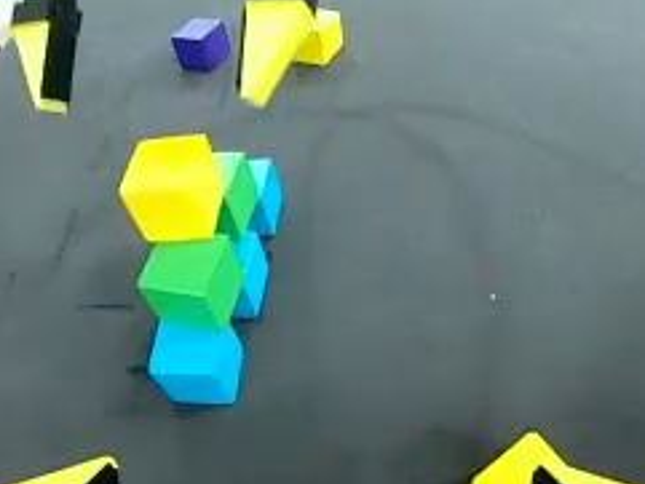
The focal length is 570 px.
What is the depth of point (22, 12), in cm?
20.1
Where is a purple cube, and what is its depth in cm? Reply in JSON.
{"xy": [204, 38], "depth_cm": 38.7}
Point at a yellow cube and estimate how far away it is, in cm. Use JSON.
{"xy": [175, 185], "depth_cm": 20.3}
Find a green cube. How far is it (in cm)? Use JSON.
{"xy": [194, 279], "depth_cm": 21.3}
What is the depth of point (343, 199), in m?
0.309
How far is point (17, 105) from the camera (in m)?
0.438
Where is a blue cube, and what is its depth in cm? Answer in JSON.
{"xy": [199, 359], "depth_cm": 22.4}
